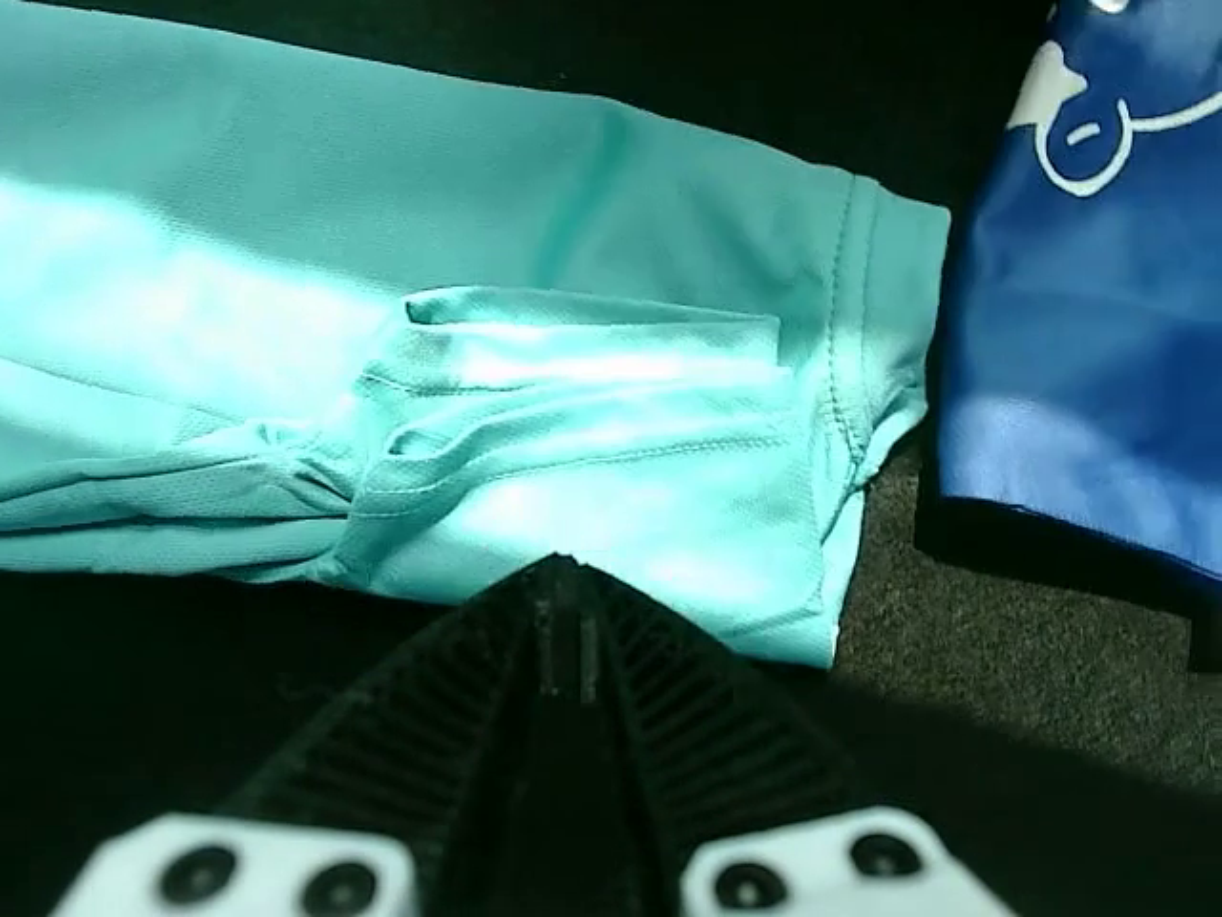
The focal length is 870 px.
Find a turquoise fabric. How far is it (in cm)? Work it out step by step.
Position in the image: (384, 329)
Edge pixels: (417, 598), (477, 85)
Apparent size = √((477 - 417)² + (598 - 85)²) = 516 px
Real size ≈ 14.2 cm
Depth = focal length × real size / apparent size = 870 × 14.2 / 516 = 23.9 cm
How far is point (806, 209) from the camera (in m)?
0.235
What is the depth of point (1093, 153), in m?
0.225
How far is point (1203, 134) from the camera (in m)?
0.222
